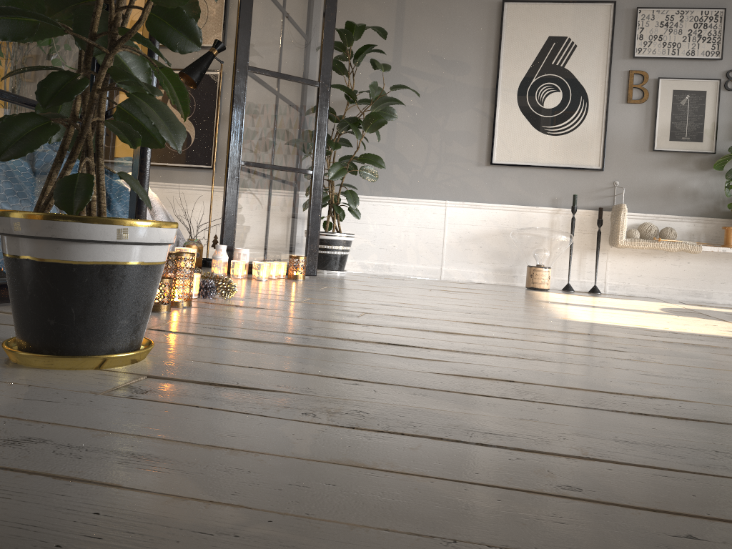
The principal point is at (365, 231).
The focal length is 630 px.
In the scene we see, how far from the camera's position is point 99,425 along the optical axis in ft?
2.95

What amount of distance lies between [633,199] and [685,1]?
4.79ft

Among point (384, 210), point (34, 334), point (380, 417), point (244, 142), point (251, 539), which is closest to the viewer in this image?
point (251, 539)

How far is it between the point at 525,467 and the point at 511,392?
17.6 inches

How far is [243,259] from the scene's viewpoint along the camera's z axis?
3.56 metres

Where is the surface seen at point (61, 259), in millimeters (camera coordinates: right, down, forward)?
(-567, 52, 1179)

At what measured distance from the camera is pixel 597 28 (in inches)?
182

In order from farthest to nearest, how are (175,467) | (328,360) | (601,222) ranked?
(601,222), (328,360), (175,467)

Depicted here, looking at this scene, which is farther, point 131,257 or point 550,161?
point 550,161

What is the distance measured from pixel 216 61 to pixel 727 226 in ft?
13.3

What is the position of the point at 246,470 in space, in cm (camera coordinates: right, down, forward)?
(-15, 29, 78)

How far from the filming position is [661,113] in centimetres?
452

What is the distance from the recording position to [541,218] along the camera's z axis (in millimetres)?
4677

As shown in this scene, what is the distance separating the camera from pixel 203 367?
131 cm

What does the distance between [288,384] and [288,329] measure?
650 mm

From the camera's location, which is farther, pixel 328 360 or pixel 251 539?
pixel 328 360

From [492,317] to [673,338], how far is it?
66 centimetres

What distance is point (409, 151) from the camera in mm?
4865

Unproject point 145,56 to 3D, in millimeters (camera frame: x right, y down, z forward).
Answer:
(-483, -382, 1385)

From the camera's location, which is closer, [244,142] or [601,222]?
[244,142]

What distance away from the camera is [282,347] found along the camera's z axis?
1609 millimetres

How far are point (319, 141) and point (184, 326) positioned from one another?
2328mm

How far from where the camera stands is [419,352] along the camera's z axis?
168 centimetres
